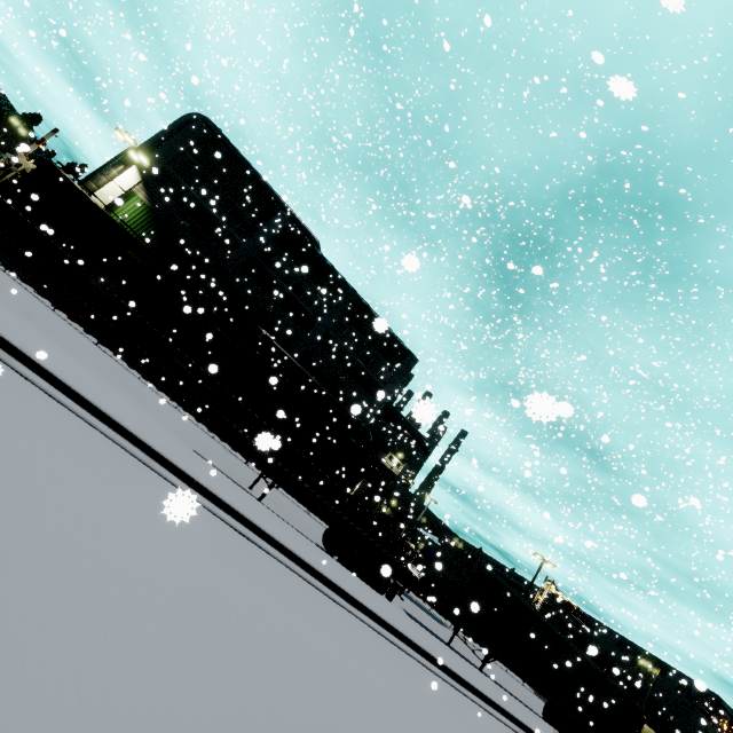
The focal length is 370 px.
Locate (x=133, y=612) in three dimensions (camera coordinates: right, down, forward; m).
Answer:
(-2.19, 2.31, 3.44)

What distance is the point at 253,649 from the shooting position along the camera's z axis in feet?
14.6

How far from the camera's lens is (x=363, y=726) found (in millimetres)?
4773

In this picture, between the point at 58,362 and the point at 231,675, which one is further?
the point at 58,362

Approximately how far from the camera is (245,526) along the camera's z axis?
8547 mm

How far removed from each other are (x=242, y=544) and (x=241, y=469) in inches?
385

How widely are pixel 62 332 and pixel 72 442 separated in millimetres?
10415

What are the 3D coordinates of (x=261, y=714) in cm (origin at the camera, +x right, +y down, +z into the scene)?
(-102, 337, 355)

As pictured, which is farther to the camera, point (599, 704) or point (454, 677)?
point (599, 704)

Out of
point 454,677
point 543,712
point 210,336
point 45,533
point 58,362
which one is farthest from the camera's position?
point 543,712

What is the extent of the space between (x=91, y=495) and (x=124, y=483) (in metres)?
1.14

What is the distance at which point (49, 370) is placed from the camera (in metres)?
7.12

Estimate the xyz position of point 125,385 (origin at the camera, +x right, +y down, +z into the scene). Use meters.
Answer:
(-9.54, 0.75, 14.51)

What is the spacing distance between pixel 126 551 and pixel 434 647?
11.6 meters

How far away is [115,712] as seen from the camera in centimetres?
248

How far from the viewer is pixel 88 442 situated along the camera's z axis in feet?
20.5

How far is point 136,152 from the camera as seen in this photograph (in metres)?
24.4

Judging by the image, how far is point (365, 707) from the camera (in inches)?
210

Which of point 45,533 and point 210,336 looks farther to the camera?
point 210,336

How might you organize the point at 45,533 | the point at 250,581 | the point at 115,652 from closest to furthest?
the point at 115,652 → the point at 45,533 → the point at 250,581

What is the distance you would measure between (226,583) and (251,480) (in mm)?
11803

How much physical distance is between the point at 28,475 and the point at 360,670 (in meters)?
5.95

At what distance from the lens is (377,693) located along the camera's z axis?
6.07m
